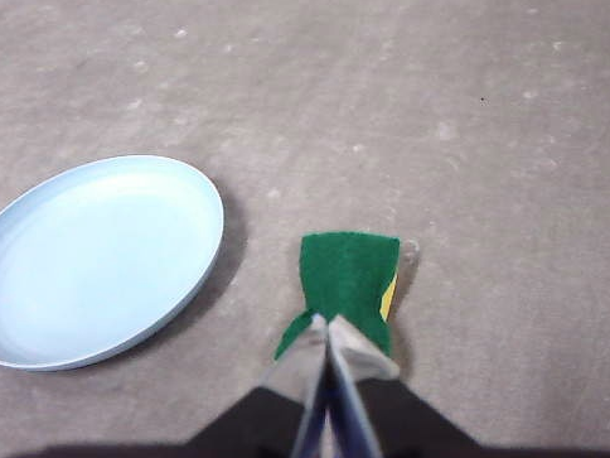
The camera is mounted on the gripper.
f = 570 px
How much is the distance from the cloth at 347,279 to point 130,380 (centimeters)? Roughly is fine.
16 cm
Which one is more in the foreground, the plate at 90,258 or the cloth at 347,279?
the cloth
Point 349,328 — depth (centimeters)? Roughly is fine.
13 cm
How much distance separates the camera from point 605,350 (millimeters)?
326 mm
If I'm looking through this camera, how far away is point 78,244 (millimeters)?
465 mm
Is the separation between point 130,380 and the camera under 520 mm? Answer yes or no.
yes
